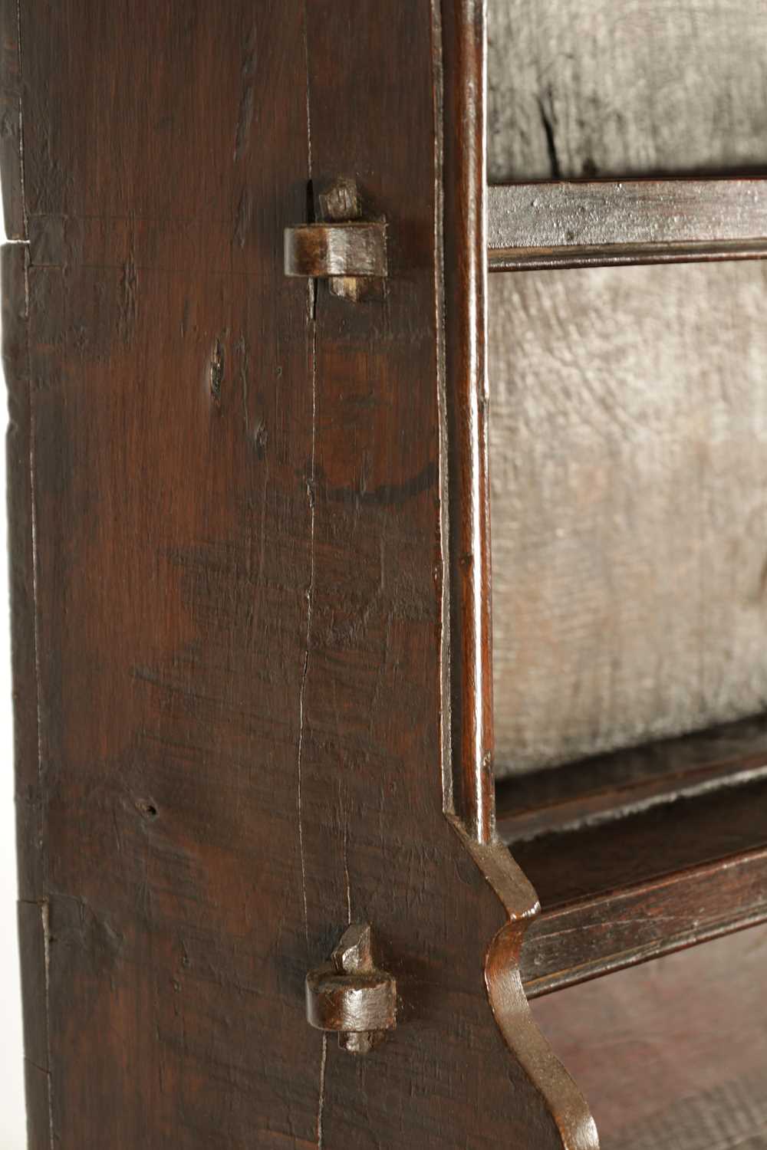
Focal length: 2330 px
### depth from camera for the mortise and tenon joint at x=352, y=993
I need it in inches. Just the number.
50.8

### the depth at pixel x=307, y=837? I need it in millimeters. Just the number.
1335

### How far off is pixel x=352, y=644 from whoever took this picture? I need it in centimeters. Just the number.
130.2

